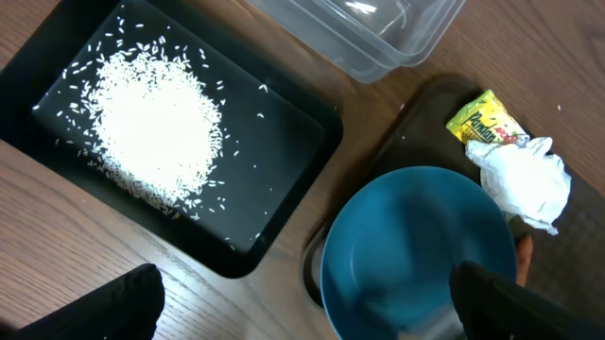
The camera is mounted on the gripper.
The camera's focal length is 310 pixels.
Operator: Could the gripper sweep through the whole left half of the photo and hit the blue plate located at (421, 222)?
(A) yes
(B) no
Robot: B
Operator: Which image direction, right or left, takes a centred tool away from the blue plate located at (421, 222)?
(A) left
(B) right
Robot: A
